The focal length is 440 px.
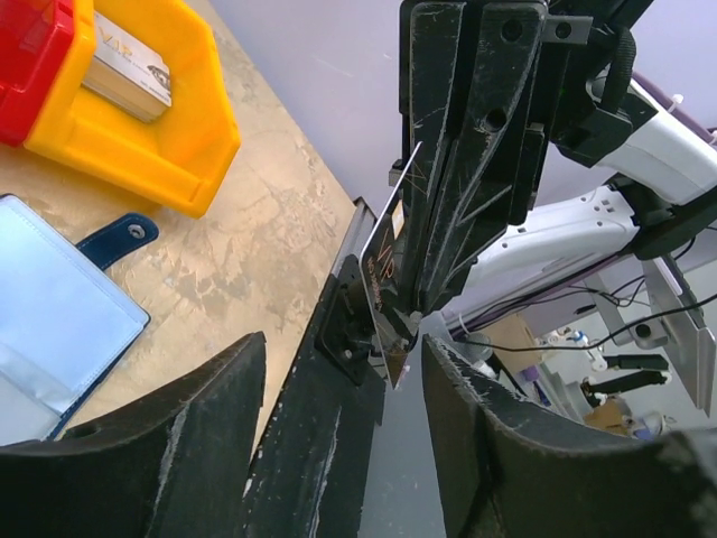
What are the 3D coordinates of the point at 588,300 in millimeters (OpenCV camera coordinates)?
(414, 52, 806)

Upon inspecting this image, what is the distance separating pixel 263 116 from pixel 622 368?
1.327m

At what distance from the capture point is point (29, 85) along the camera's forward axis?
22.1cm

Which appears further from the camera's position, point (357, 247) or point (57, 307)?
point (357, 247)

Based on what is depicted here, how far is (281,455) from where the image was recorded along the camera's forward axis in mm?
318

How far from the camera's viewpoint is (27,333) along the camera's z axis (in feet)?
0.671

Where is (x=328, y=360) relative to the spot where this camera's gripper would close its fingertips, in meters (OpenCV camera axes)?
(-0.028, 0.062, 0.283)

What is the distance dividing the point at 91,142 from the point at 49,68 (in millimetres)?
41

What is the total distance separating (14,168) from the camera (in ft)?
0.820

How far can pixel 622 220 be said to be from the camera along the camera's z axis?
1.515 ft

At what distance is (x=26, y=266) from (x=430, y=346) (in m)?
0.208

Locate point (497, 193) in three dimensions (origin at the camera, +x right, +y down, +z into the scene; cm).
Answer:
(6.2, -3.7, 20.4)

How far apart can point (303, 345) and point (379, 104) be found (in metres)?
0.438

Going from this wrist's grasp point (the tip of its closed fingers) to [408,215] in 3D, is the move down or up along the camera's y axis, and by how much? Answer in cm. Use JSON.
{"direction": "up", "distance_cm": 4.8}

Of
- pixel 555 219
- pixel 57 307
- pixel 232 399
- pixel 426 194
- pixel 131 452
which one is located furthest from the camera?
pixel 555 219

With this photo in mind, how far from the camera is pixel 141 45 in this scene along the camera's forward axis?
1.179 ft

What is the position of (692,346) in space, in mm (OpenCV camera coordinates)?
(534, 121, 704)

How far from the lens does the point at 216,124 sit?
0.333 meters

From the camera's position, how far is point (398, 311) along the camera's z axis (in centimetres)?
17.9

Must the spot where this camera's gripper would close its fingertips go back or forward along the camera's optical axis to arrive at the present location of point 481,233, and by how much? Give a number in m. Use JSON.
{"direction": "forward", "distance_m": 0.065}

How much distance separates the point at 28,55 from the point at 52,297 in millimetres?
127

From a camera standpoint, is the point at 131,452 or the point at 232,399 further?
the point at 232,399

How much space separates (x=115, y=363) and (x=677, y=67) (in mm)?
764

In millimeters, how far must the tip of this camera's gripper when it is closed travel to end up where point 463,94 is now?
113

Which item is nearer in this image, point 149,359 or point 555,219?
point 149,359

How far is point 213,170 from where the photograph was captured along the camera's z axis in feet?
1.058

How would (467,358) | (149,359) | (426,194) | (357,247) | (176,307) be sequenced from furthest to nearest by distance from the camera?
1. (467,358)
2. (357,247)
3. (176,307)
4. (149,359)
5. (426,194)
